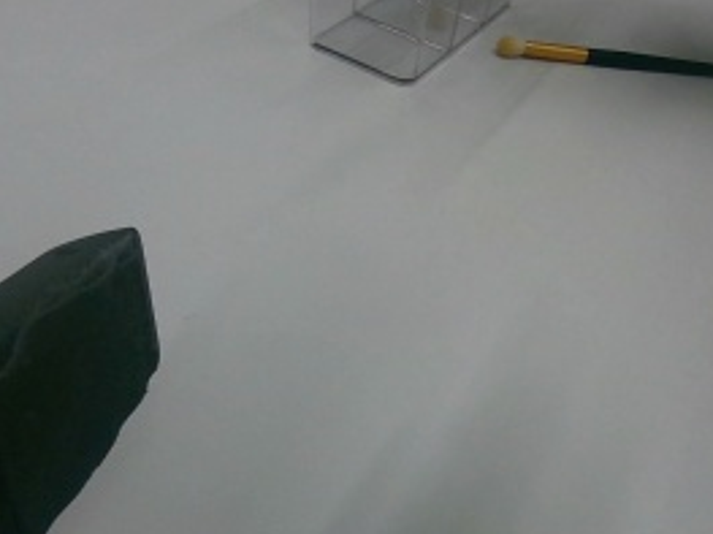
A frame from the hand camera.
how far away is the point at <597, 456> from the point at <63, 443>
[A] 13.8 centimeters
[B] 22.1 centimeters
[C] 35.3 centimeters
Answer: A
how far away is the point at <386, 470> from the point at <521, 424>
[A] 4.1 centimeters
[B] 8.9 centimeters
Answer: A
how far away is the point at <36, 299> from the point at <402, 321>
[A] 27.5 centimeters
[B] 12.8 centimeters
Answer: B
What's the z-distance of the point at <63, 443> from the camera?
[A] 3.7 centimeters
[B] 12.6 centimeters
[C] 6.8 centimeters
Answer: C
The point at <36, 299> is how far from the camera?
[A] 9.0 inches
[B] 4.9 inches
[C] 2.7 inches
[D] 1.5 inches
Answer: C
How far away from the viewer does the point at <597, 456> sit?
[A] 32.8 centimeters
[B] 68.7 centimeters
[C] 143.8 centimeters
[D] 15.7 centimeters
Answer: D
